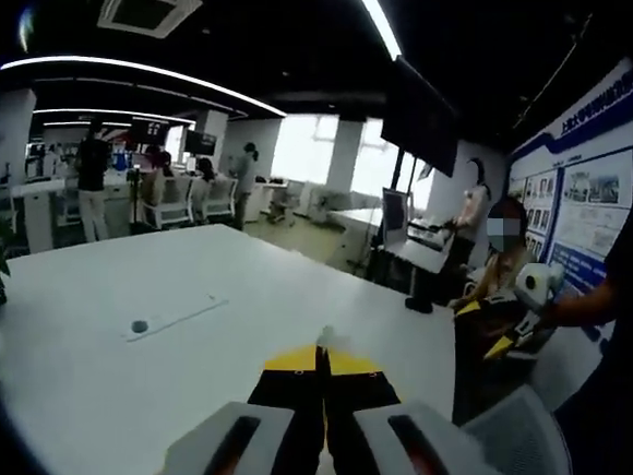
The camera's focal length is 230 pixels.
I want the one farther from the camera, the point at (314, 247) or the point at (371, 151). Tell me briefly. The point at (371, 151) is more distant.
Find the distance between the point at (422, 352) and the camera. (in m) Tell me briefly. 0.47 m from the camera.
Distance of the point at (399, 50) from the lens in m? Tell me briefly. 1.61 m or so.
How far is the point at (276, 200) from me, looking through this camera in m? Tell me briefly. It's about 4.93 m away.
